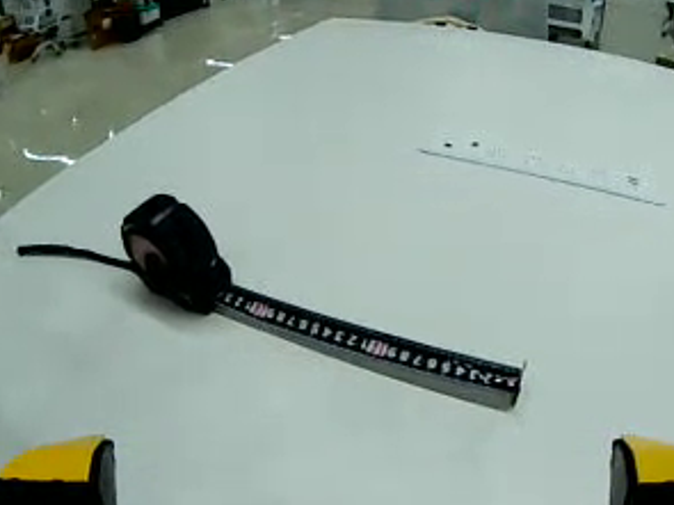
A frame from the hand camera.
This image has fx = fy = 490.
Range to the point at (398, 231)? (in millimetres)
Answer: 453 millimetres
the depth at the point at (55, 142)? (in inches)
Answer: 101.4 inches
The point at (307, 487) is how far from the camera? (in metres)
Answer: 0.270 metres
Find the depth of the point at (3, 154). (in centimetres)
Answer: 255.7 centimetres
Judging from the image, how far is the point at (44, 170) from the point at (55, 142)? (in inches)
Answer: 14.3 inches
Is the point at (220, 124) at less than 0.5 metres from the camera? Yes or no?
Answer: no
